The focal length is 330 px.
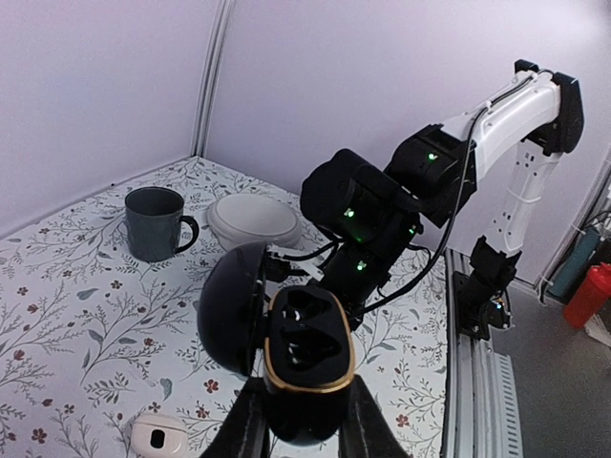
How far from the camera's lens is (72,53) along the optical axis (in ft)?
1.339

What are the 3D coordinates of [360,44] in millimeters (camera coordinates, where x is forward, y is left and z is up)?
(650, -130, 407)

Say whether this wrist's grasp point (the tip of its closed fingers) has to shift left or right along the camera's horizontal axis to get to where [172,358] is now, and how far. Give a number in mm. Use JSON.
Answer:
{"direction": "left", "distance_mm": 150}

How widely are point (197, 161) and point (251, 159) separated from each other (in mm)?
147

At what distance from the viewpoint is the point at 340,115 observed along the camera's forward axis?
73.2 cm

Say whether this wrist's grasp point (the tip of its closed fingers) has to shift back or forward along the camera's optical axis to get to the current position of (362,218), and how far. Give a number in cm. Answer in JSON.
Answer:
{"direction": "forward", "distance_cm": 17.2}

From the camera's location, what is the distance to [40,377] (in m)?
0.244

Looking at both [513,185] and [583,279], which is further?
[583,279]

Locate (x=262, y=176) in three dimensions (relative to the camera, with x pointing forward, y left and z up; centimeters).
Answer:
(87.0, 11.0, 13.2)

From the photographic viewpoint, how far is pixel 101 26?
0.434 metres

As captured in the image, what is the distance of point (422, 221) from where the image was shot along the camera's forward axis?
76.3 centimetres

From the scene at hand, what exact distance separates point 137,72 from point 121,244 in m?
0.373

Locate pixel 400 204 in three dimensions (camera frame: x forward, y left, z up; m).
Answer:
(0.277, -0.086, 0.018)

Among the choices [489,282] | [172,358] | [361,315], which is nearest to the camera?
[361,315]

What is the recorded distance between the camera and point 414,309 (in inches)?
20.67

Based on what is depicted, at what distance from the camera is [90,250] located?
17.10 inches

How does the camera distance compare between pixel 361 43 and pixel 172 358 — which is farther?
pixel 361 43

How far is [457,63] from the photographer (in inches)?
23.21

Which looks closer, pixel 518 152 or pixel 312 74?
pixel 518 152

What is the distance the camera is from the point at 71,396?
0.799ft

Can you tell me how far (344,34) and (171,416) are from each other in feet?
2.520

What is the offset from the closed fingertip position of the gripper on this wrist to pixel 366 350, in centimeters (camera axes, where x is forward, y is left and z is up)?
(32.8, -8.7, -12.2)

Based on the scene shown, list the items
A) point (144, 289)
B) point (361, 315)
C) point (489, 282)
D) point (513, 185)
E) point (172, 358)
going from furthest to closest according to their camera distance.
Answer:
point (489, 282) → point (513, 185) → point (144, 289) → point (172, 358) → point (361, 315)

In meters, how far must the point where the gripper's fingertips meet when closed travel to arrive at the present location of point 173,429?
0.232

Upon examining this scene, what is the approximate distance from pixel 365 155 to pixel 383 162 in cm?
4.7

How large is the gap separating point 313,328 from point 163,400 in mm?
294

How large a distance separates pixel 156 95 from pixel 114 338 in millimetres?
557
